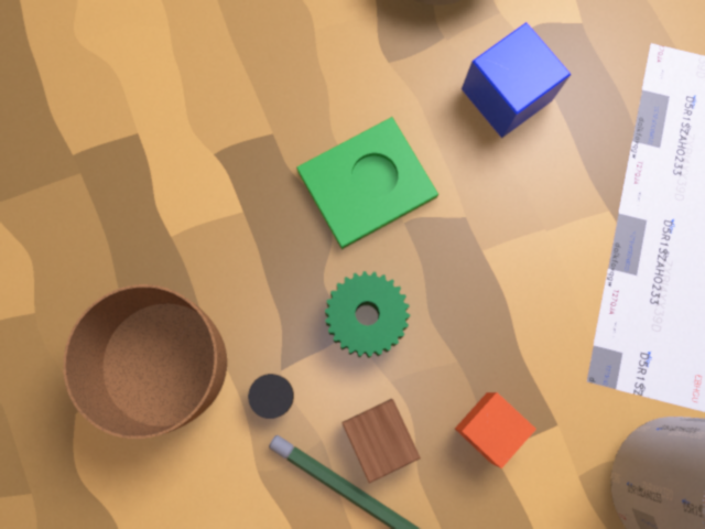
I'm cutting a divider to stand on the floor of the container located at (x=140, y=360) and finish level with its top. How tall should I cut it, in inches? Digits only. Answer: 1.9
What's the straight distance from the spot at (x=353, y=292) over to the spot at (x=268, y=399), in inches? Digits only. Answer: 2.9
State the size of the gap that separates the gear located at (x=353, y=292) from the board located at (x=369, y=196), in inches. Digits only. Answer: 0.7
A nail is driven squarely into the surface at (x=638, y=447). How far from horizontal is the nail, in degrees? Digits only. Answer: 0
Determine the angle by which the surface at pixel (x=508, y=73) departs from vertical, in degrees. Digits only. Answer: 90
